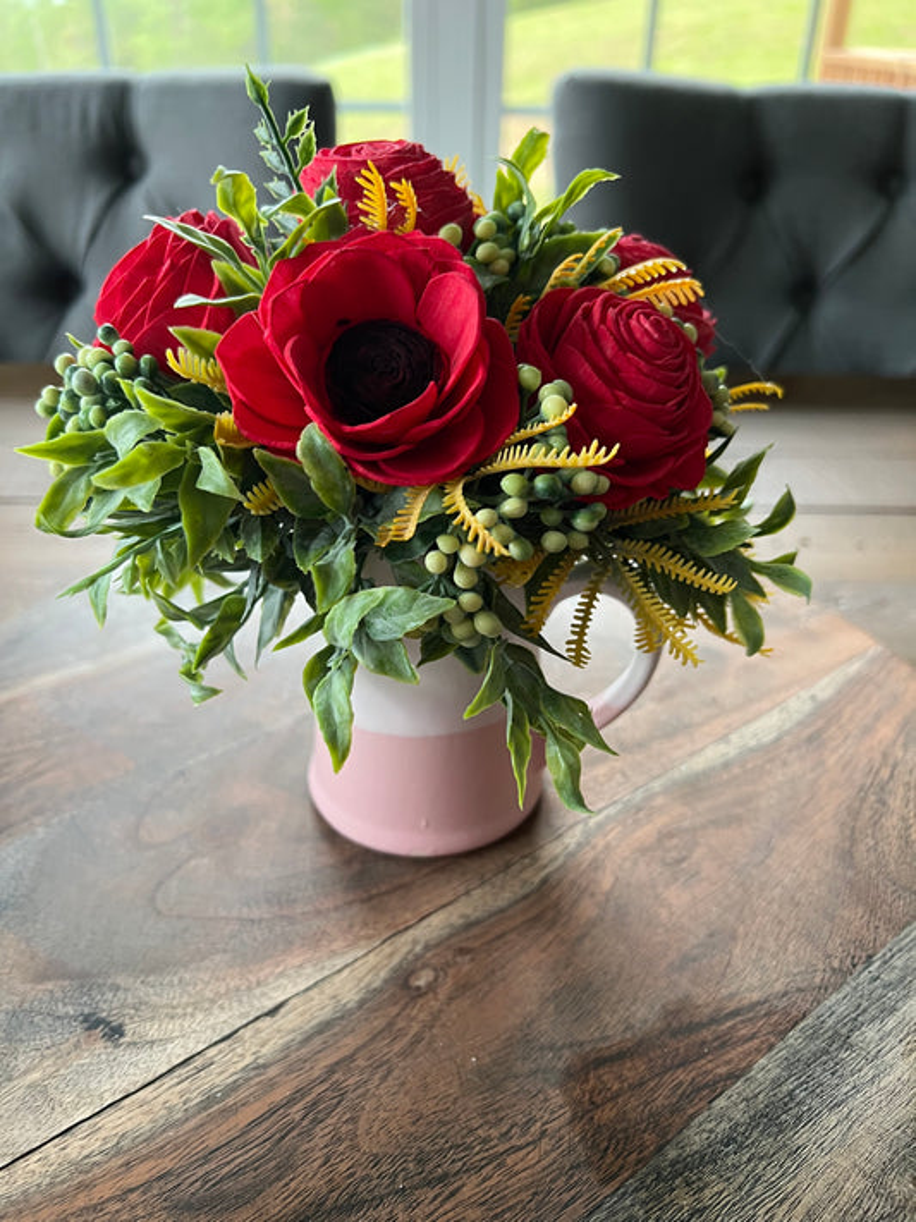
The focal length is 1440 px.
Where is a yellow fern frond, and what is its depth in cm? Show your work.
Location: (545, 458)
Endpoints: (475, 471), (616, 452)
Size in the image = sqrt((616 - 475)**2 + (471 - 452)**2) = 142 px
Physical size ~ 4.5 cm
Depth = focal length * physical size / size in the image = 1440 * 4.5 / 142 = 45.6 cm
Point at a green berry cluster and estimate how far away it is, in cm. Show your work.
Location: (516, 519)
Endpoints: (447, 636), (571, 389)
Size in the image = sqrt((571 - 447)**2 + (636 - 389)**2) = 276 px
Physical size ~ 9.2 cm
Depth = focal length * physical size / size in the image = 1440 * 9.2 / 276 = 48.0 cm
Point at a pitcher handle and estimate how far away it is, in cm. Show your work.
Location: (633, 671)
Endpoints: (586, 566), (626, 708)
Size in the image = sqrt((626 - 586)**2 + (708 - 566)**2) = 148 px
Physical size ~ 6.2 cm
Depth = focal length * physical size / size in the image = 1440 * 6.2 / 148 = 60.3 cm
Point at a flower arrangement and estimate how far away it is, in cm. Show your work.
Location: (408, 430)
Endpoints: (57, 361), (793, 513)
Size in the image = sqrt((793 - 57)**2 + (513 - 361)**2) = 752 px
Physical size ~ 25.7 cm
Depth = focal length * physical size / size in the image = 1440 * 25.7 / 752 = 49.2 cm
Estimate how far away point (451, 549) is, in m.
0.477
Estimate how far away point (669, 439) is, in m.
0.480
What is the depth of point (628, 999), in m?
0.566
